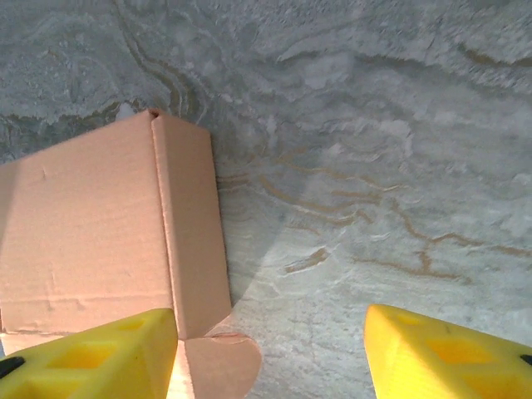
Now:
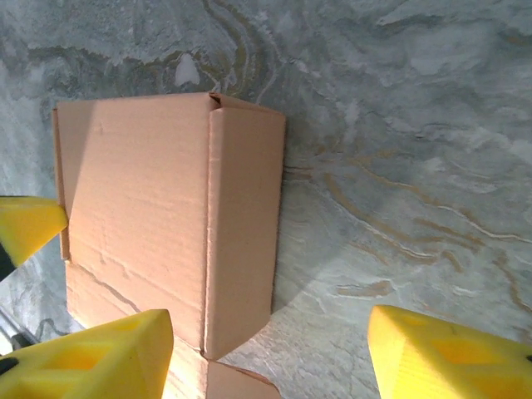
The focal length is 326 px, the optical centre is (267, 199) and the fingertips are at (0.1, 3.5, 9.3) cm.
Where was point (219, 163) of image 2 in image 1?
[165, 157]
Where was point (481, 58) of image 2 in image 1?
[349, 73]
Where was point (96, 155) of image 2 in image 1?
[39, 201]
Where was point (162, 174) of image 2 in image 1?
[112, 188]
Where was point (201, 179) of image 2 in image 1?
[151, 176]
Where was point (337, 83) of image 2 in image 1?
[256, 105]
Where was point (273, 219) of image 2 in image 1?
[217, 224]
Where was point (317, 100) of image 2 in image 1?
[242, 121]
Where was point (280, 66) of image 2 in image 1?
[209, 100]
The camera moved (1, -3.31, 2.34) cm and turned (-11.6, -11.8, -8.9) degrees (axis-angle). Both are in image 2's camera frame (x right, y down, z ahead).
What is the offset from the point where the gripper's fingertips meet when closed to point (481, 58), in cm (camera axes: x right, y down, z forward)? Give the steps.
Match in image 1: (349, 73)
Lens distortion: small
Without the rotation = (349, 73) rotated by (11.6, 11.8, 8.9) degrees = (468, -3)
Shift in y = -3 - 58 = -61 px
Pixels from centre = -3 - 199 = -202 px
Depth = (focal length * move down - pixels from centre * move ahead) / shift = (326 * (-3.31) - (-202) * 2.34) / (-61) = (-1079.06 - (-472.68)) / (-61) = -606.38 / (-61) = 9.9 cm
Right of the camera = (x - centre x) * depth / focal length = (481 - 267) * 9.9 / 326 = 6.5 cm
Down from the camera = (y - centre y) * depth / focal length = (58 - 199) * 9.9 / 326 = -4.3 cm
From the fingertips = (right, down, depth) - fingertips = (6.5, -4.3, 9.9) - (0.1, 3.5, 9.3) = (6.4, -7.8, 0.6) cm
If I closed now, would that point be between the fingertips? no
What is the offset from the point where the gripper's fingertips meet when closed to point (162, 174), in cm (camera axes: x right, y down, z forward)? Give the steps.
Match in image 1: (112, 188)
Lens distortion: small
Without the rotation = (112, 188) rotated by (11.6, 11.8, 8.9) degrees = (193, 106)
Shift in y = 106 - 174 = -68 px
Pixels from centre = 106 - 199 = -93 px
Depth = (focal length * move down - pixels from centre * move ahead) / shift = (326 * (-3.31) - (-93) * 2.34) / (-68) = (-1079.06 - (-217.62)) / (-68) = -861.44 / (-68) = 12.7 cm
Right of the camera = (x - centre x) * depth / focal length = (162 - 267) * 12.7 / 326 = -4.1 cm
Down from the camera = (y - centre y) * depth / focal length = (174 - 199) * 12.7 / 326 = -1.0 cm
From the fingertips = (right, down, depth) - fingertips = (-4.1, -1.0, 12.7) - (0.1, 3.5, 9.3) = (-4.2, -4.5, 3.4) cm
If I closed now, would that point be between the fingertips? no
